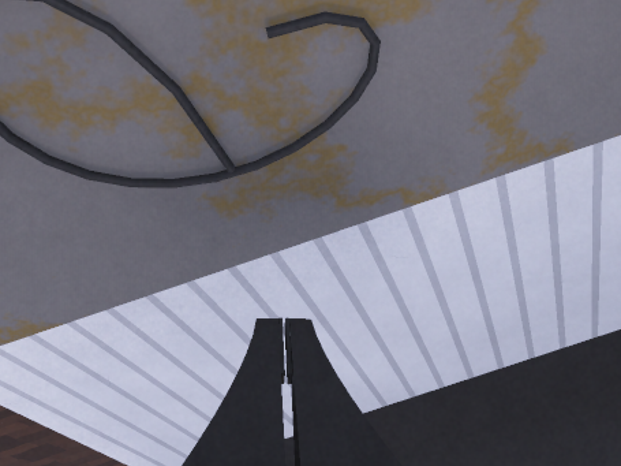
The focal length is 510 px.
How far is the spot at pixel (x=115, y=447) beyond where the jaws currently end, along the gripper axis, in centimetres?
14.8 cm

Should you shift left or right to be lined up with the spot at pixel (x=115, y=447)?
left

